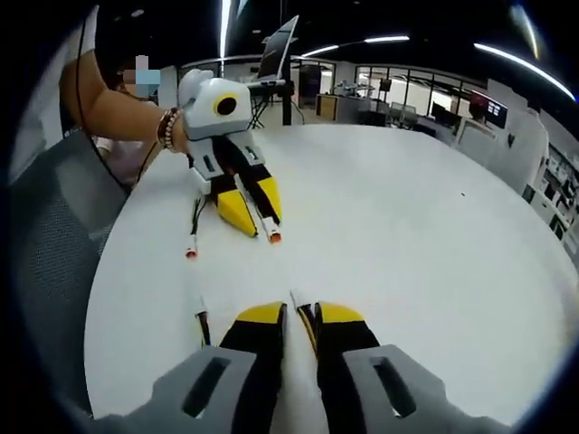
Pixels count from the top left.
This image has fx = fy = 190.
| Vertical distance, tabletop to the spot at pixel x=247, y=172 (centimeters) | 4 |
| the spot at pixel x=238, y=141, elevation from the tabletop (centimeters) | 7 |
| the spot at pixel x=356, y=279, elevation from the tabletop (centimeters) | 0 |
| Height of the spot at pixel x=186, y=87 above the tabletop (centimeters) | 15 |
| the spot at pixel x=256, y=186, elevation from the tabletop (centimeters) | 3 |
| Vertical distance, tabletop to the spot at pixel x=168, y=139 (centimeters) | 8 |
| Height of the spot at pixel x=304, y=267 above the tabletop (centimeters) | 0 |
